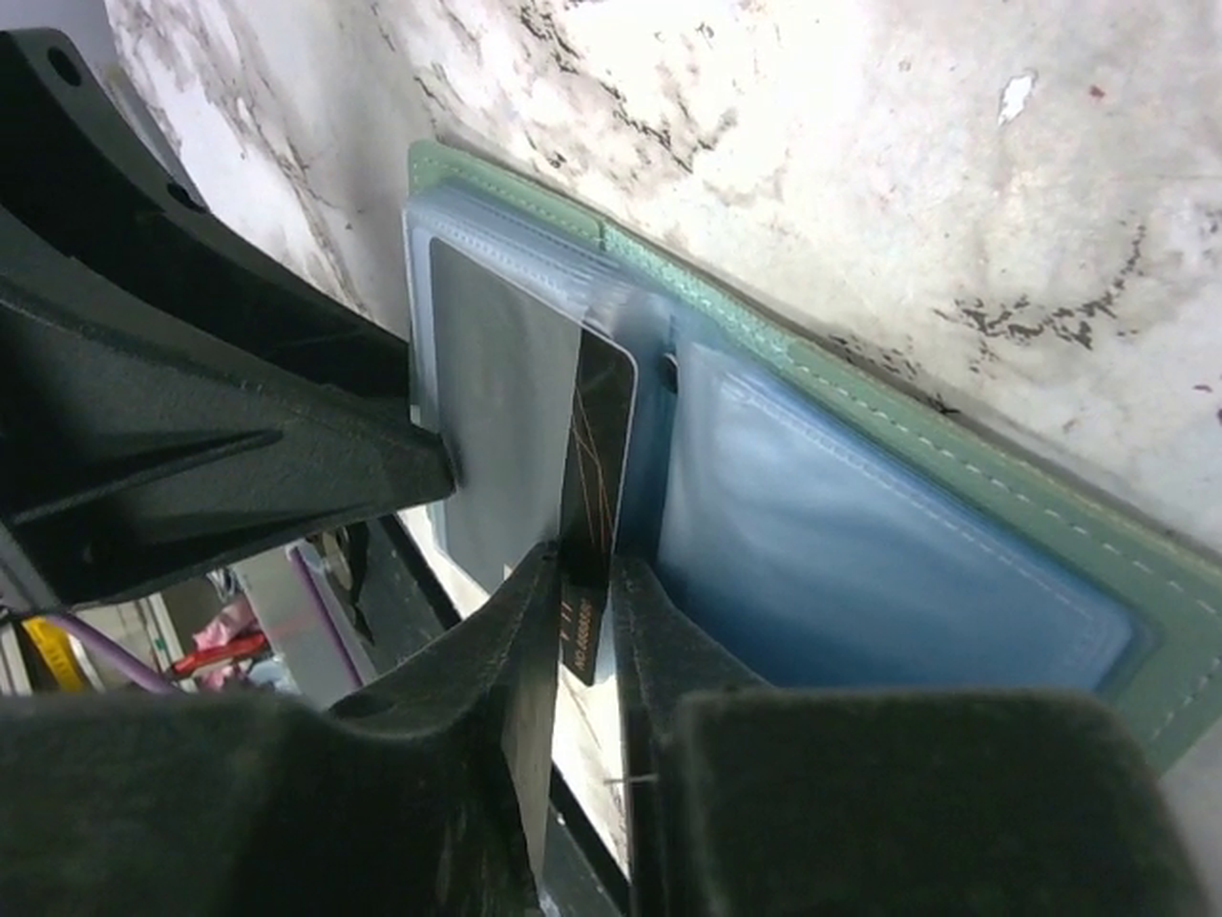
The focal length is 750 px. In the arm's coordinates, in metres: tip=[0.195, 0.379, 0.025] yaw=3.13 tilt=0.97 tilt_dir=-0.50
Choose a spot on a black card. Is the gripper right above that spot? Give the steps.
Black card: at (596, 459)
Going straight down, the gripper lands at: (587, 562)
Gap right in the picture ≈ 0.011 m
Gap up in the picture ≈ 0.028 m
Picture right, in the arm's axes = (cos(yaw), sin(yaw)) = (cos(3.13), sin(3.13)) = (-1.000, 0.012)
Picture up, in the arm's axes = (-sin(yaw), cos(yaw)) = (-0.012, -1.000)
Move = gap right × picture right + gap up × picture up = 0.011 × (-1.000, 0.012) + 0.028 × (-0.012, -1.000) = (-0.011, -0.028) m
Target = tip + move = (0.195, 0.379) + (-0.011, -0.028) = (0.184, 0.351) m
Length of the move = √((-0.011)² + (-0.028)²) = 0.030 m
Lined up (within 0.02 m)? 0.030 ≥ 0.02, so no
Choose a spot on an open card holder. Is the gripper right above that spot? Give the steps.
Open card holder: at (993, 493)
Going straight down, the gripper lands at: (587, 562)
Gap right in the picture ≈ 0.071 m
Gap up in the picture ≈ 0.044 m
Picture right, in the arm's axes = (cos(yaw), sin(yaw)) = (cos(3.13), sin(3.13)) = (-1.000, 0.012)
Picture up, in the arm's axes = (-sin(yaw), cos(yaw)) = (-0.012, -1.000)
Move = gap right × picture right + gap up × picture up = 0.071 × (-1.000, 0.012) + 0.044 × (-0.012, -1.000) = (-0.072, -0.043) m
Target = tip + move = (0.195, 0.379) + (-0.072, -0.043) = (0.123, 0.336) m
Length of the move = √((-0.072)² + (-0.043)²) = 0.084 m
Lined up (within 0.02 m)? 0.084 ≥ 0.02, so no
